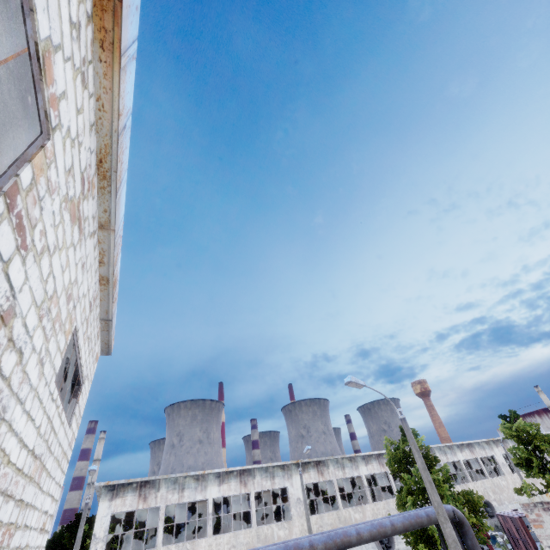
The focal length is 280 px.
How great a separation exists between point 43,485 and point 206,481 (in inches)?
1037

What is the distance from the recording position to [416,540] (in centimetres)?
1504

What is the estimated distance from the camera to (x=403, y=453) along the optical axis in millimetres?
17453

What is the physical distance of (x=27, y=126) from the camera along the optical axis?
8.34ft

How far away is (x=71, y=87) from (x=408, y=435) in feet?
47.1

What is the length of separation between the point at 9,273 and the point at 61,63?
2061 mm

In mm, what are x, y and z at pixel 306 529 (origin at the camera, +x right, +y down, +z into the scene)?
(3039, 24684, 26641)

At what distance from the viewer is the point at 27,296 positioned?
2.86 m

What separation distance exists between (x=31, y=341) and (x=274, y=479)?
32.4m

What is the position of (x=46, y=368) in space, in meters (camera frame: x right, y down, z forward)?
(-3.22, 1.32, 3.88)

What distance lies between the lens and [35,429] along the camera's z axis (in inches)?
153

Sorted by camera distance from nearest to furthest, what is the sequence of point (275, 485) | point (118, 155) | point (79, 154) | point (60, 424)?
1. point (79, 154)
2. point (118, 155)
3. point (60, 424)
4. point (275, 485)

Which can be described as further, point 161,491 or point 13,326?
point 161,491

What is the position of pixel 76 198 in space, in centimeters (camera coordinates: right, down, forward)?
(-275, -107, 381)

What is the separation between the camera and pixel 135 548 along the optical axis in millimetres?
33625

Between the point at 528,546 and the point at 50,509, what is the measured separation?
34.3m

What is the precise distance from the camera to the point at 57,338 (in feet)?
13.4

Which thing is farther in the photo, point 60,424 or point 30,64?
point 60,424

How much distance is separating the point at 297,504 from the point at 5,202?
115ft

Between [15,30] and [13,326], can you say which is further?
[13,326]

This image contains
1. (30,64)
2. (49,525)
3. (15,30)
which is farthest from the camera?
(49,525)

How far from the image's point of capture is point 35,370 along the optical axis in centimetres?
347

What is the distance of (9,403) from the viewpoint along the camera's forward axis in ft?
9.52
